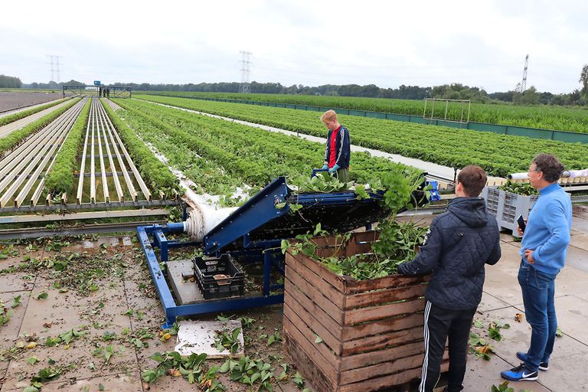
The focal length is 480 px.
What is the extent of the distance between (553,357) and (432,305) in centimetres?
214

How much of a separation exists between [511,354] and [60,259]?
20.2 ft

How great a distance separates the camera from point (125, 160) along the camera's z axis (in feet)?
48.8

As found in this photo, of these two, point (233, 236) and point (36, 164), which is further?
point (36, 164)

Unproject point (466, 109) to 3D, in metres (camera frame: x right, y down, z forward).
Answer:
(14.49, -7.23, 39.88)

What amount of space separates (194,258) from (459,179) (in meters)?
3.69

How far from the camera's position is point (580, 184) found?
1178 cm

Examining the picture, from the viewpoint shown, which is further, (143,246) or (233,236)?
(143,246)

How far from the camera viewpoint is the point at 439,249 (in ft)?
11.6

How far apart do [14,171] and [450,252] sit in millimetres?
11688

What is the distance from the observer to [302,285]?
14.0 feet

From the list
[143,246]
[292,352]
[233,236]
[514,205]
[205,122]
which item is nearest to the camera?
[292,352]

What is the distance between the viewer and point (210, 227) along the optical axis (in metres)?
6.60

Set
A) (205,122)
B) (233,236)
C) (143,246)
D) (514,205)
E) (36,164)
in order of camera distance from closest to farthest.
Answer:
(233,236) → (143,246) → (514,205) → (36,164) → (205,122)

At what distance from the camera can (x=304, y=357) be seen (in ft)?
14.0

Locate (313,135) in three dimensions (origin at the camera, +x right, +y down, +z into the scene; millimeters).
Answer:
(1002, -3125, 24391)

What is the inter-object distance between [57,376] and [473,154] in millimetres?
14989

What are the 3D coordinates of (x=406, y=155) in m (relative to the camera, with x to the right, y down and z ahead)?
(4.18, -1.51, 17.56)

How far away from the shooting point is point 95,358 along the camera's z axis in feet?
14.9

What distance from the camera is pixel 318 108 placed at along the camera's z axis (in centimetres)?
4809

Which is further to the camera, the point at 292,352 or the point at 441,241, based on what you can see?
the point at 292,352

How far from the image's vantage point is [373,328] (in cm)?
377

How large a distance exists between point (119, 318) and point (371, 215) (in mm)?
3066
